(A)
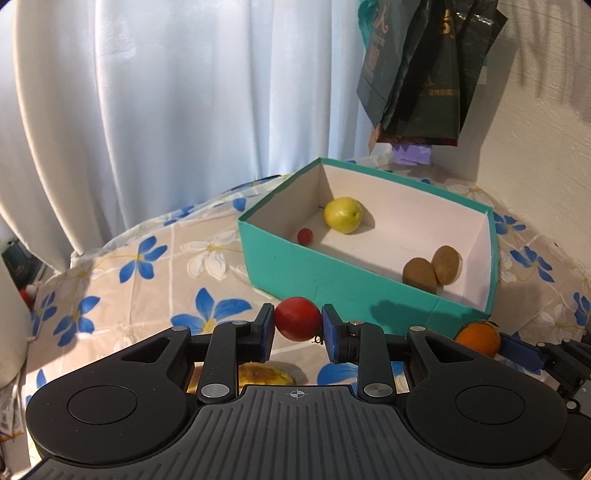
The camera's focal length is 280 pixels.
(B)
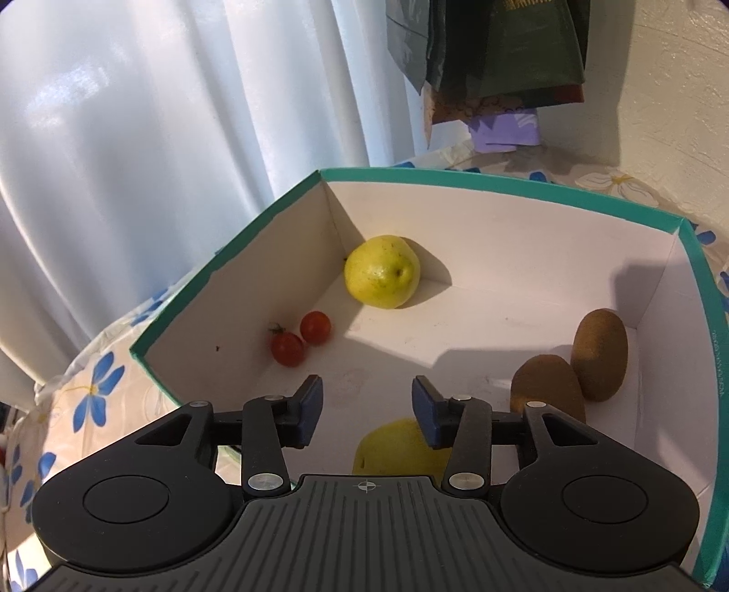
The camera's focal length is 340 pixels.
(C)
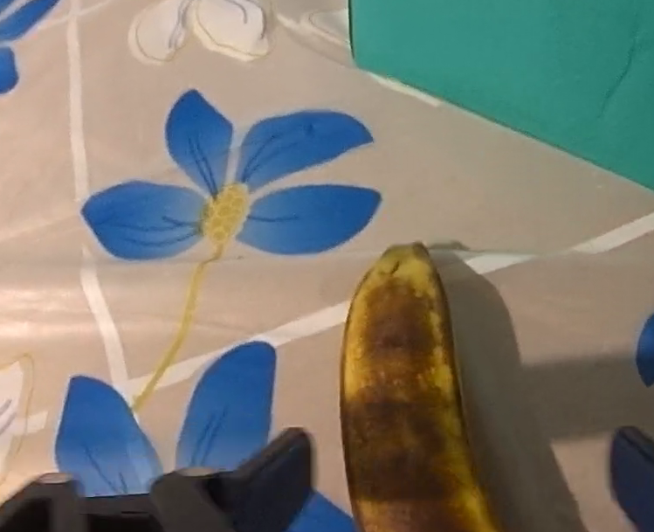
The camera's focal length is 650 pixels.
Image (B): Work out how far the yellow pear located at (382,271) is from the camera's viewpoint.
Close to 10.1 in.

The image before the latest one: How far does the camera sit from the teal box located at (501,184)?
8.2 in, roughly.

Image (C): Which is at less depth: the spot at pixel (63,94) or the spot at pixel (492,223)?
Should be the spot at pixel (492,223).

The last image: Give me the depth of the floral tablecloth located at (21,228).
Maybe 9.4 in.

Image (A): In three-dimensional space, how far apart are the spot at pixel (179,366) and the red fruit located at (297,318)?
Looks like 2.8 in.

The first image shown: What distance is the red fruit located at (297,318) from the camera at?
It's about 5.4 in away.

